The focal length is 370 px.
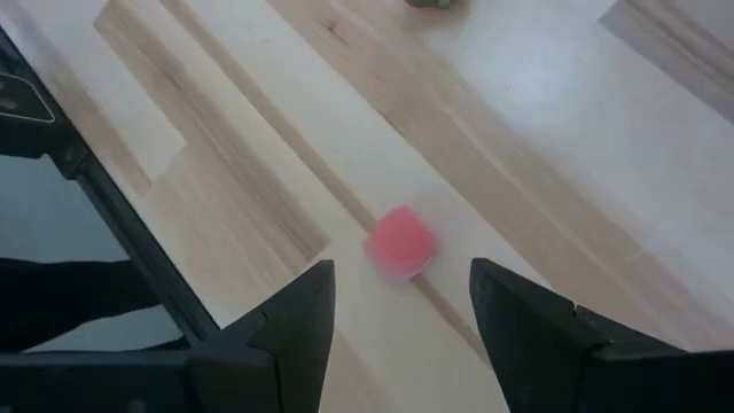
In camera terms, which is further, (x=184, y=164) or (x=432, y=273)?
(x=184, y=164)

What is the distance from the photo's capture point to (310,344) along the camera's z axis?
0.249 feet

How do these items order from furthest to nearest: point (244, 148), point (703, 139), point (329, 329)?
point (244, 148)
point (703, 139)
point (329, 329)

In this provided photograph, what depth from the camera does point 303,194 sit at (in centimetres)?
19.6

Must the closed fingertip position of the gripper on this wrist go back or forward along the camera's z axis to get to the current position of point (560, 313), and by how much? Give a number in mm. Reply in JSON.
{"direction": "back", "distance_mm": 39}

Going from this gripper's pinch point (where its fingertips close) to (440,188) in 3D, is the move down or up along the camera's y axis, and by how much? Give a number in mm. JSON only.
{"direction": "up", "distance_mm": 28}

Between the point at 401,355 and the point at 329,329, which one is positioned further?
the point at 401,355

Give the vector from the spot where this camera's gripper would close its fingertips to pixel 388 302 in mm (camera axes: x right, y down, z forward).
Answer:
(-1, 27, 75)

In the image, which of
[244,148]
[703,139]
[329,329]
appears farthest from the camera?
[244,148]

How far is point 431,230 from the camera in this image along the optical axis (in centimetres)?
17.2

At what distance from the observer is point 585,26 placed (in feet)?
0.53

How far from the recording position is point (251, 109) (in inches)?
8.07

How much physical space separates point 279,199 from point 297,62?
7.3 centimetres

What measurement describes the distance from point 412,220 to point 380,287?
0.128 ft

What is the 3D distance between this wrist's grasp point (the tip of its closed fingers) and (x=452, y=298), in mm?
76

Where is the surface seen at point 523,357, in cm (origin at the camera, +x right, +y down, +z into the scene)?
(3.2, 3.0, 7.6)

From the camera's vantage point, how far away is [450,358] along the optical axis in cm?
17.6

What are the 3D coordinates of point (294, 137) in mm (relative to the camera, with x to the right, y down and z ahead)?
(-40, -38, 198)

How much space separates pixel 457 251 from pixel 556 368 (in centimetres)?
10.7

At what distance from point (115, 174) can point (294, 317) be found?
0.716ft

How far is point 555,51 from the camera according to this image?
0.529 feet

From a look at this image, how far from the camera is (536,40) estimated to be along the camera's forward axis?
162 millimetres

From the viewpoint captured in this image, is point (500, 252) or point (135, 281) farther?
point (135, 281)

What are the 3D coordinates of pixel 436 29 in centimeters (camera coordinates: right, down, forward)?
(3.2, -8.4, 17.4)

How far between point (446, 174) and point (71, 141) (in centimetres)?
23.9

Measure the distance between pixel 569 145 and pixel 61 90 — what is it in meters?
0.31

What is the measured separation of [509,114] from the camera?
164mm
